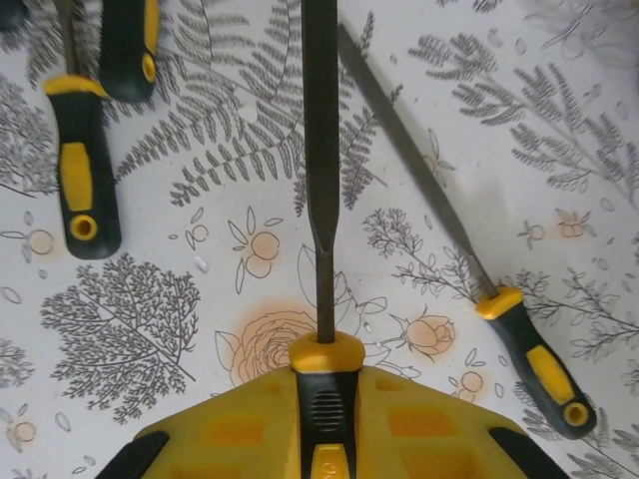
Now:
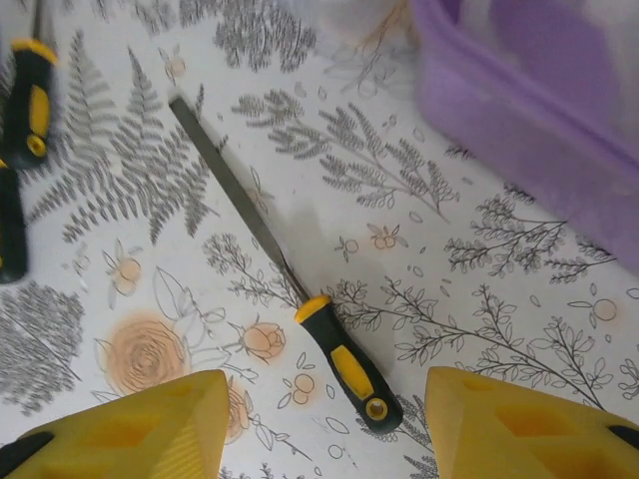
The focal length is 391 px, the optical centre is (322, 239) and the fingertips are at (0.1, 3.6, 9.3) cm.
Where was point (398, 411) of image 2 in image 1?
[595, 416]
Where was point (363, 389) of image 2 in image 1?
[563, 393]
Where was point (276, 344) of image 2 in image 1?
[443, 339]
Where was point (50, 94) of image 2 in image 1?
out of view
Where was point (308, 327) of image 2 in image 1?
[499, 324]
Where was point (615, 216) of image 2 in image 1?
out of view
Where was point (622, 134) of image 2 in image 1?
out of view
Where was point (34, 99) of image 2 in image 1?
[147, 2]
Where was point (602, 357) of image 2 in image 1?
out of view
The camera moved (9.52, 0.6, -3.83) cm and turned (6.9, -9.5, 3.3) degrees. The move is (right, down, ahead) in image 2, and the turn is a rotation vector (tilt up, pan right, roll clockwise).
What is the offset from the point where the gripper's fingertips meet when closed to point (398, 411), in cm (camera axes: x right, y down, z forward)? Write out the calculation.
Same point in image 1: (595, 416)
Lens distortion: small
Corrected for the turn = (595, 416) rotated by (-6.9, 9.5, -3.3) degrees = (745, 488)
Parallax in x = 745 - 398 = 347 px
Pixels from centre = 745 - 322 = 423 px
Depth = (focal length · move right - pixels from centre · move ahead) / parallax = (391 · 9.52 - 423 · (-3.83)) / 347 = (3722.32 - (-1620.09)) / 347 = 5342.41 / 347 = 15.4 cm
Right of the camera = (x - centre x) · depth / focal length = (398 - 322) · 15.4 / 391 = 3.0 cm
Down from the camera = (y - centre y) · depth / focal length = (411 - 239) · 15.4 / 391 = 6.8 cm
From the fingertips = (right, down, depth) - fingertips = (3.0, 6.8, 15.4) - (0.1, 3.6, 9.3) = (2.9, 3.2, 6.1) cm
Would the fingertips close on that exact spot? no
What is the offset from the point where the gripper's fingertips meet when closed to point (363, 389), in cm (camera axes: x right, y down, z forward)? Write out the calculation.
Same point in image 1: (563, 393)
Lens distortion: small
Corrected for the turn = (563, 393) rotated by (-6.9, 9.5, -3.3) degrees = (695, 457)
Parallax in x = 695 - 363 = 332 px
Pixels from centre = 695 - 322 = 373 px
Depth = (focal length · move right - pixels from centre · move ahead) / parallax = (391 · 9.52 - 373 · (-3.83)) / 332 = (3722.32 - (-1428.59)) / 332 = 5150.91 / 332 = 15.5 cm
Right of the camera = (x - centre x) · depth / focal length = (363 - 322) · 15.5 / 391 = 1.6 cm
Down from the camera = (y - centre y) · depth / focal length = (389 - 239) · 15.5 / 391 = 5.9 cm
From the fingertips = (right, down, depth) - fingertips = (1.6, 5.9, 15.5) - (0.1, 3.6, 9.3) = (1.5, 2.3, 6.2) cm
Would the fingertips close on that exact spot? no
